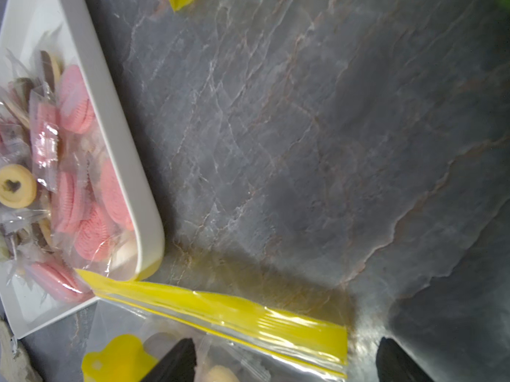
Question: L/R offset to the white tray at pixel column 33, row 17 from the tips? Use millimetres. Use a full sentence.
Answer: Lining my fingers up with the white tray at pixel column 33, row 17 takes a sideways move of 213 mm to the left.

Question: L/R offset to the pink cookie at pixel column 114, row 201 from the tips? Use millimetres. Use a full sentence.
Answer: Lining my fingers up with the pink cookie at pixel column 114, row 201 takes a sideways move of 117 mm to the left.

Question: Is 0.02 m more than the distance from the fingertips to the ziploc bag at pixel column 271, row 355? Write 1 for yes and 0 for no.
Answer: 0

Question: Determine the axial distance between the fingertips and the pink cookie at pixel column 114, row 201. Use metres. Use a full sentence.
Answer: The along-axis distance from the fingertips to the pink cookie at pixel column 114, row 201 works out to 0.091 m.

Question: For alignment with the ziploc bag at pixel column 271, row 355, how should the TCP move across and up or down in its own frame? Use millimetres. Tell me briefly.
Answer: Shift 7 mm to the left and 27 mm down.

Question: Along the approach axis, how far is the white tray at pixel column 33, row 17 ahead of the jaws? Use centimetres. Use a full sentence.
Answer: The axial distance from the jaws to the white tray at pixel column 33, row 17 is 19.0 cm.

